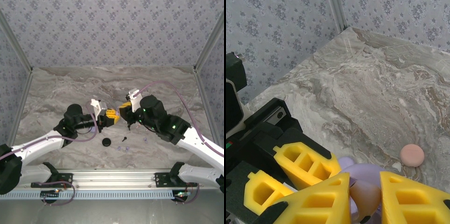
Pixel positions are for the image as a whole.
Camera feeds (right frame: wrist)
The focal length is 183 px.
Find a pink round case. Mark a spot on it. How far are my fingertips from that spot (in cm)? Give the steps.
Where the fingertips would meet: at (365, 181), depth ≈ 9.4 cm
Pink round case: at (411, 154), depth ≈ 37.8 cm
Ahead = object depth - fingertip depth = 37.8 - 9.4 = 28.4 cm
Right of the fingertips ≈ 9.9 cm
Down from the fingertips ≈ 5.4 cm
Total distance = √(ahead² + right² + down²) = √(28.4² + 9.9² + 5.4²) = 30.6 cm
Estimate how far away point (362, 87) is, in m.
0.553
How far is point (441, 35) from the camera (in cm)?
58.4
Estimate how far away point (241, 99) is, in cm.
64.1
